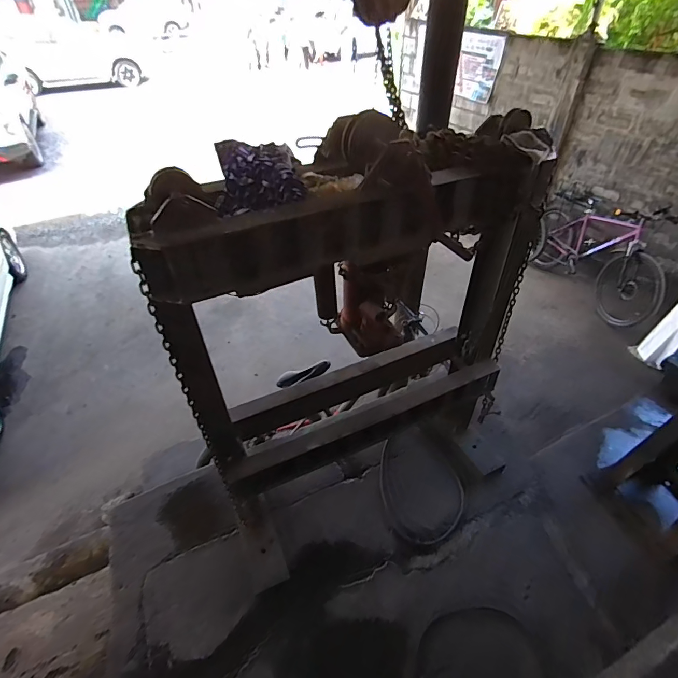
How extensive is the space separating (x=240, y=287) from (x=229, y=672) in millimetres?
1307

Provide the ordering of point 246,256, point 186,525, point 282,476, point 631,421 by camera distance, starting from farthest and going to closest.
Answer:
point 631,421 → point 186,525 → point 282,476 → point 246,256

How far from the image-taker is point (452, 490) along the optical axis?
1.78 meters

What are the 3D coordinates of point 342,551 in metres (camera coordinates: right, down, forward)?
(0.013, 0.810, 1.519)

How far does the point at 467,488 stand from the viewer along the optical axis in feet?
5.85

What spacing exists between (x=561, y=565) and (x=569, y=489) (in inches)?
12.19

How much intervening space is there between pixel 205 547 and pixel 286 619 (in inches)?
17.03

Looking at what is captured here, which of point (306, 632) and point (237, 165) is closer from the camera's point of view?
point (237, 165)

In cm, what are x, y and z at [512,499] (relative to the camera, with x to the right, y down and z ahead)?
(76.1, 70.4, 175.3)

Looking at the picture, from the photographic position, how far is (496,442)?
1.92 meters

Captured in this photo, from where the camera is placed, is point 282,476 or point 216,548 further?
point 216,548

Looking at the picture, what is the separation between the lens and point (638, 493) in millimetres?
1872

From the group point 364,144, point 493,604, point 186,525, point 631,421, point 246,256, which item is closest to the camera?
point 246,256

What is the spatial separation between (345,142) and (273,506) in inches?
54.83

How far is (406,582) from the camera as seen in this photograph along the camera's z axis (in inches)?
59.24

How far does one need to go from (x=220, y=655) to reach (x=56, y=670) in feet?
2.41

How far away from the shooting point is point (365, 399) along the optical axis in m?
2.52

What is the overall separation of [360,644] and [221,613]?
0.50 meters

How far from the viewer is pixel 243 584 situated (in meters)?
1.48

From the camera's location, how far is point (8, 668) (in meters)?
1.74

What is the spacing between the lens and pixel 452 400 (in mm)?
1590

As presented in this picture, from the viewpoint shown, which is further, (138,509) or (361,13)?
(138,509)

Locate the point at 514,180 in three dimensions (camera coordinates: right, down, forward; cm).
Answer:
(41.7, -37.6, 94.5)
